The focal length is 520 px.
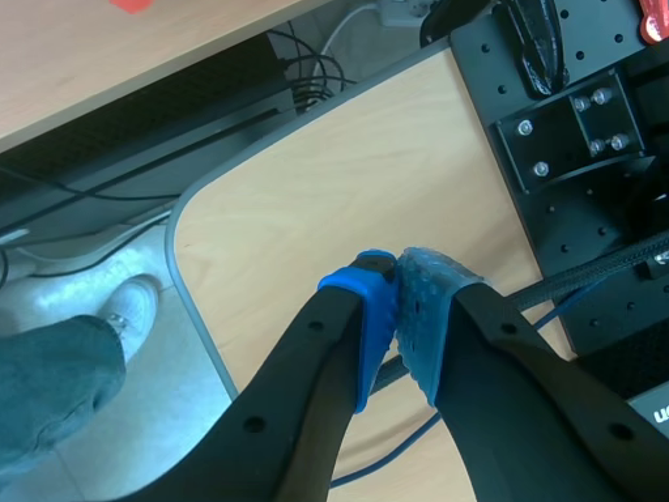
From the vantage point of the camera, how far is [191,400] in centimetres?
111.1

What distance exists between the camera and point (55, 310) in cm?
110.7

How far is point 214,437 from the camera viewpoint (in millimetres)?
67

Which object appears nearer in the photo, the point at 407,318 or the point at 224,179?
the point at 407,318

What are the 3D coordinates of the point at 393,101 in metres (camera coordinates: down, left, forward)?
(-0.103, -0.041, 0.355)

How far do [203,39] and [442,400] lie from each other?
330 millimetres

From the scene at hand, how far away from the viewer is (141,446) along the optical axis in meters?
1.114

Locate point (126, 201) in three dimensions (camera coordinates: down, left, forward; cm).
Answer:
(-7.3, 31.1, 77.5)

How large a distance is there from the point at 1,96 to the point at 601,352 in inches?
18.17

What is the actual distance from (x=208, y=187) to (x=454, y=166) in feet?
0.562

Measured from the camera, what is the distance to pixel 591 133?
335 millimetres

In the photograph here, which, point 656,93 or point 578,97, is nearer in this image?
point 656,93

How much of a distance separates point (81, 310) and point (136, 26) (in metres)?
0.899

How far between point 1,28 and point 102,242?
31.43 inches

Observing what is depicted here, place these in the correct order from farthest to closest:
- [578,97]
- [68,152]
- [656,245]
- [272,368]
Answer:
[68,152] > [578,97] > [656,245] > [272,368]

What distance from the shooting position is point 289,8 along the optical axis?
1.199 ft

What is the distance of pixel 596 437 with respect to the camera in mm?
64

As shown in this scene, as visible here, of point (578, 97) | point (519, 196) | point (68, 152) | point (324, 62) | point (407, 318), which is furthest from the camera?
point (324, 62)

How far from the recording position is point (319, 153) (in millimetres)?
355

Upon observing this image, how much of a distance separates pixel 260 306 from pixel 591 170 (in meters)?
0.250

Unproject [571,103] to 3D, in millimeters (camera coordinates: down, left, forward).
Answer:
(-99, -159, 338)

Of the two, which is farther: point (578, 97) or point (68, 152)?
point (68, 152)

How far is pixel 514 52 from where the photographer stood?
0.345 meters
